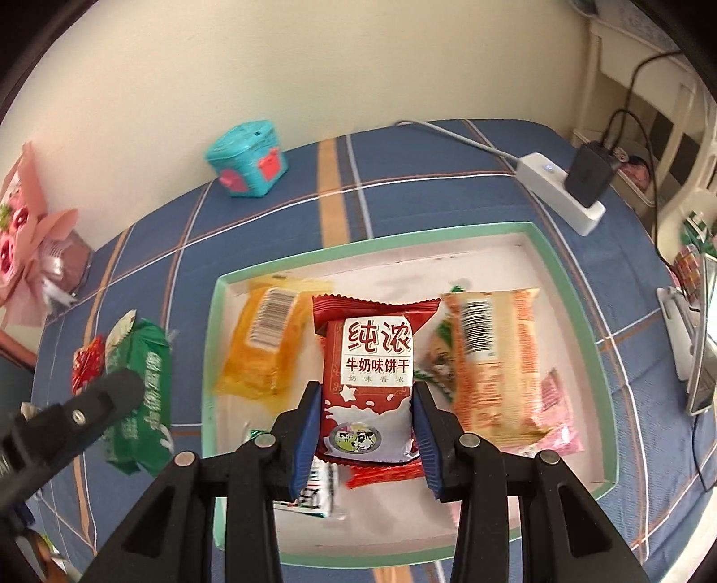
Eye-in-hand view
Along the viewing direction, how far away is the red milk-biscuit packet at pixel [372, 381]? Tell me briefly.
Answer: Roughly 11.4cm.
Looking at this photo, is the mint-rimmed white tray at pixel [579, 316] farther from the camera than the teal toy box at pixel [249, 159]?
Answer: nope
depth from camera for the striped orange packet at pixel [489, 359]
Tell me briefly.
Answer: Approximately 13.3cm.
